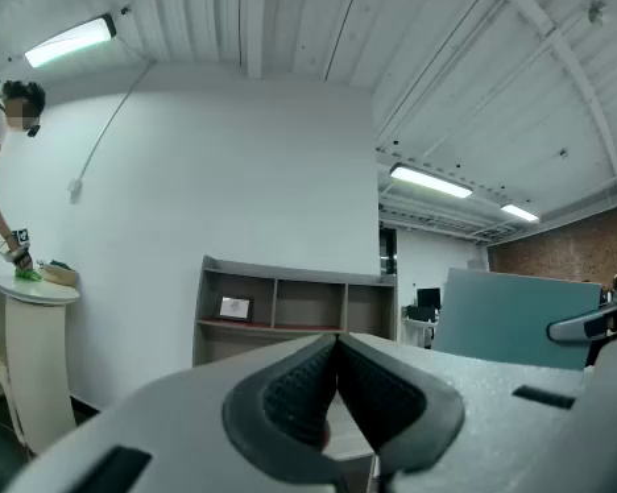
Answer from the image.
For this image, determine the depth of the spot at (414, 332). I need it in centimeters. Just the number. 355.7
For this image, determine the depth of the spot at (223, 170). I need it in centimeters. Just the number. 100.9
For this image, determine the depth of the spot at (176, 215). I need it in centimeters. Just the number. 91.8
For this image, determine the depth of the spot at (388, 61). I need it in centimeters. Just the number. 107.7
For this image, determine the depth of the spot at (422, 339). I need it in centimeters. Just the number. 351.4
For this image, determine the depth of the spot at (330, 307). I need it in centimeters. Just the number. 94.5
